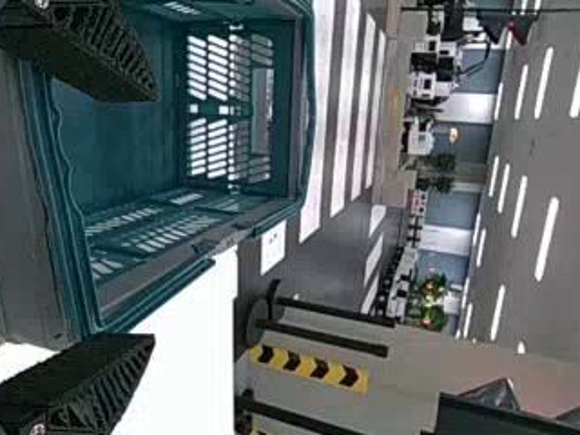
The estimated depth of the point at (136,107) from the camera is 40 cm.
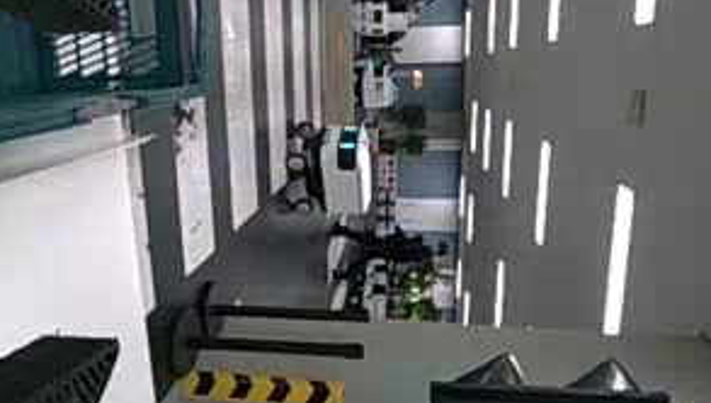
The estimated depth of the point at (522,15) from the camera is 759 cm.
